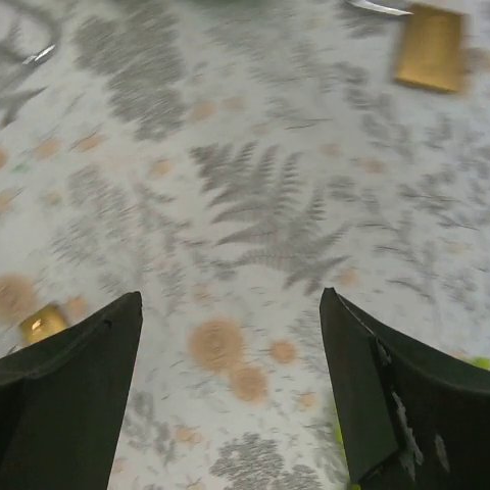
<question>Is the back padlock at (430, 48) rightward of where the gripper currently is?</question>
<answer>yes</answer>
<question>Still short of the back padlock at (430, 48) after the jaws advance 54 centimeters straight ahead?</question>
<answer>no</answer>
<question>How big is the gap between the gripper tips and the cloth at (231, 296)?</question>
<answer>Looks like 18.3 centimeters.</answer>
